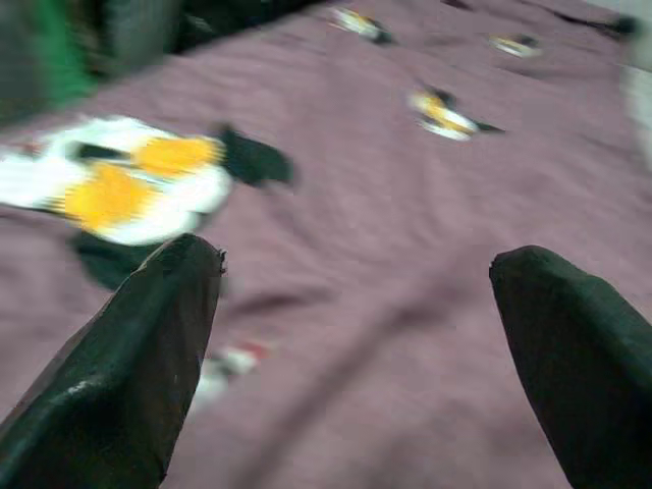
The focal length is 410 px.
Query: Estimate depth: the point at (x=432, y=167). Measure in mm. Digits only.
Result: 432
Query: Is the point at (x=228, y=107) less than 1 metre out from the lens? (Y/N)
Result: Y
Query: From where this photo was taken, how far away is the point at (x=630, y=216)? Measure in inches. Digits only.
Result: 16.9
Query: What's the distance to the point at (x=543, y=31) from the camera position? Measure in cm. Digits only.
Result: 96.1
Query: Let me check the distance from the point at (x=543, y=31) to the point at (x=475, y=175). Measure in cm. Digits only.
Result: 75.1
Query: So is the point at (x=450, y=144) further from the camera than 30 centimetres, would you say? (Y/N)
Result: Y
